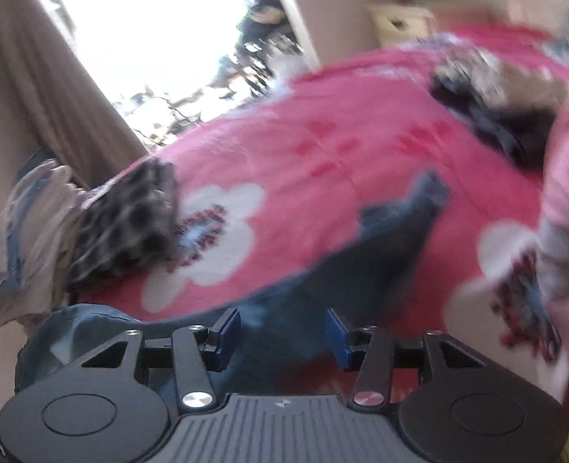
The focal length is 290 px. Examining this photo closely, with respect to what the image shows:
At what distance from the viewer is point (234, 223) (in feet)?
1.428

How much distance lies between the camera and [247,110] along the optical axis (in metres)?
0.717

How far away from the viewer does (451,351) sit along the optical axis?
7.6cm

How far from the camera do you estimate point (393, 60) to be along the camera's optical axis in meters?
0.661

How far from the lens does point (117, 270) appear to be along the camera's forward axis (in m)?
0.424

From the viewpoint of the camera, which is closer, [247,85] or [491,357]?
[491,357]

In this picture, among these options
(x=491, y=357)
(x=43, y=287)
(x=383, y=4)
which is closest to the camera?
(x=491, y=357)

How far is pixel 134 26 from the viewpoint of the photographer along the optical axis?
170.6cm

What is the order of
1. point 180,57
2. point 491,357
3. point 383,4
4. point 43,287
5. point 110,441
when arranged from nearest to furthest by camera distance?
point 110,441 → point 491,357 → point 43,287 → point 383,4 → point 180,57

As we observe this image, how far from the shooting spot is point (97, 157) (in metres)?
1.463

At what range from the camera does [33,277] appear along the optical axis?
1.331ft

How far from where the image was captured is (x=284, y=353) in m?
0.228

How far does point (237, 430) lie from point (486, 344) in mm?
253

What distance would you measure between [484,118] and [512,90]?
2.75 inches

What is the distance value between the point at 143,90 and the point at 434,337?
2.416m

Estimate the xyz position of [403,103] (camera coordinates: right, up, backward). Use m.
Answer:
(0.233, 0.254, -0.507)

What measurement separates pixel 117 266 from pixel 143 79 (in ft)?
7.351

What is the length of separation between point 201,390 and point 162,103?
2492mm

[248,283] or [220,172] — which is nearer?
[248,283]

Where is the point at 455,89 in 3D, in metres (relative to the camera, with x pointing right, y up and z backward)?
(0.292, 0.247, -0.400)

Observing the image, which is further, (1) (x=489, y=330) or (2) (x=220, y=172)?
(2) (x=220, y=172)

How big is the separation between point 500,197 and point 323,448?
37.8 centimetres

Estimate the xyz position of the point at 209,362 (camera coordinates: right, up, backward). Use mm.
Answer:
(-25, -43, -87)
